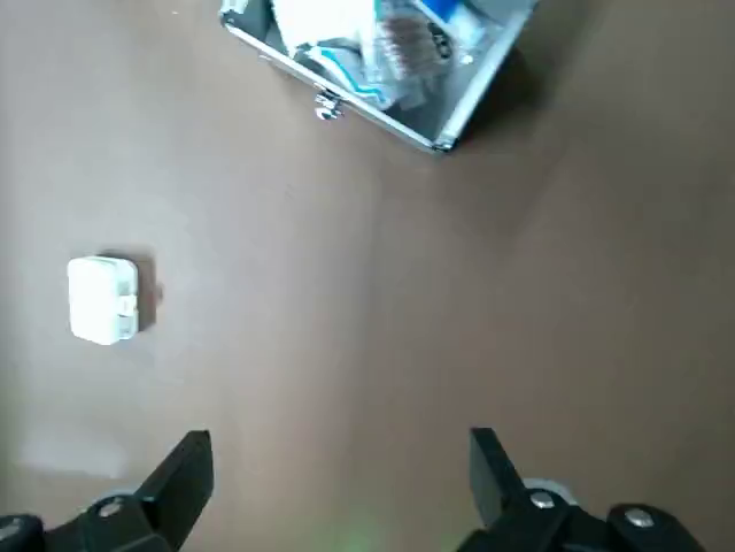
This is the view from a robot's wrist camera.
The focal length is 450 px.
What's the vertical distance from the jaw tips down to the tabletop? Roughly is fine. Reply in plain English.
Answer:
The tips are 415 millimetres up.
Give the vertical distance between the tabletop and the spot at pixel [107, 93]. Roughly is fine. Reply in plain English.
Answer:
Its height is 0 millimetres.
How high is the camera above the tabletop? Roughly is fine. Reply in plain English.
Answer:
It's 553 millimetres up.
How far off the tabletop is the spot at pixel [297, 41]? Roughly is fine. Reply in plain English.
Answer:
It's 69 millimetres up.
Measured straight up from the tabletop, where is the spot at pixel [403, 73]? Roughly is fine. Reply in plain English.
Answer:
Its height is 54 millimetres.
